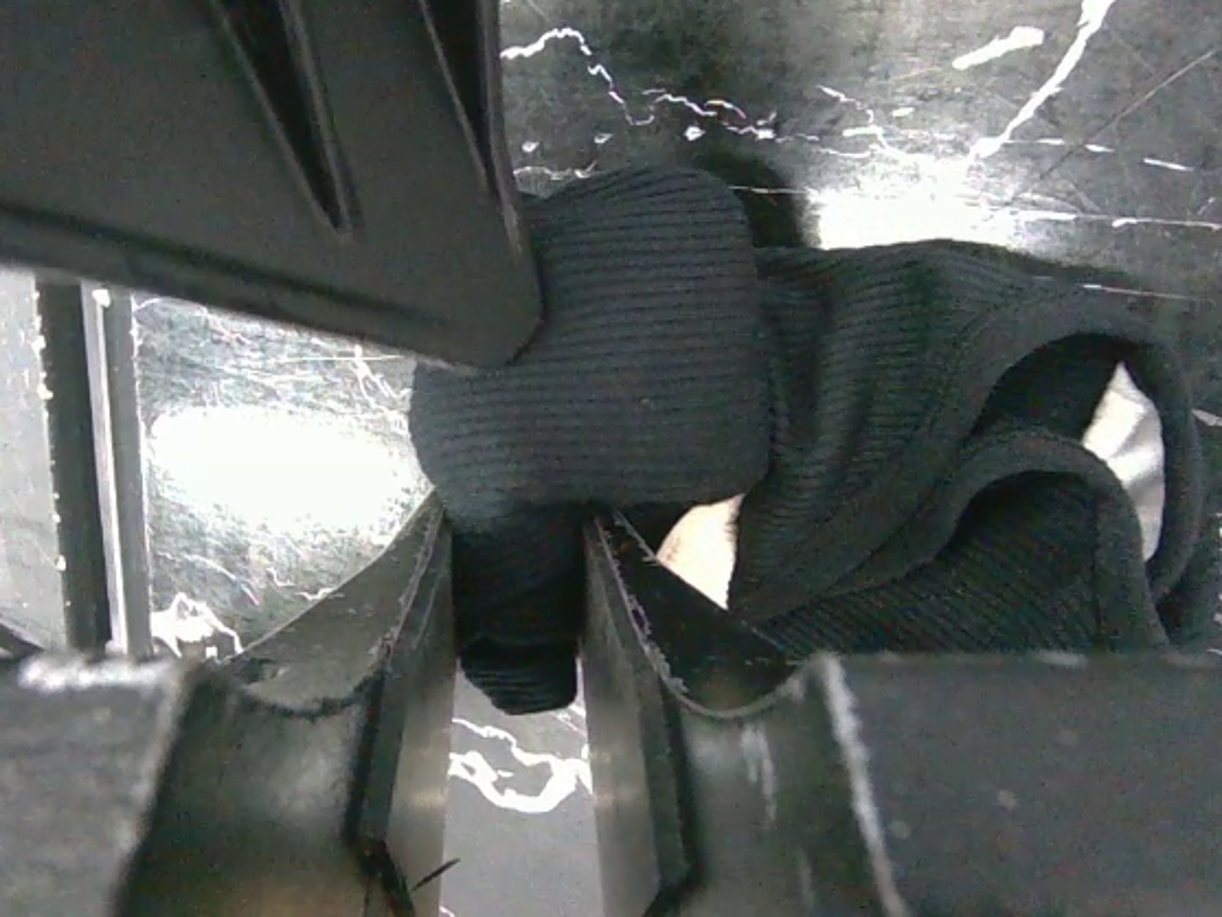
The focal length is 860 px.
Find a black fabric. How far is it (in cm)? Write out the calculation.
Pixel: (896, 400)
Opposite edges: (419, 458), (1179, 379)
Size in the image = sqrt((1179 - 419)^2 + (458 - 379)^2) = 764 px
True size: about 10.3 cm
Distance from the camera = focal length * true size / size in the image = 860 * 10.3 / 764 = 11.6 cm
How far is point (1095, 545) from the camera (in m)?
0.12
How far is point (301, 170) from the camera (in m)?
0.08
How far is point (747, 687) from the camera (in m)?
0.07
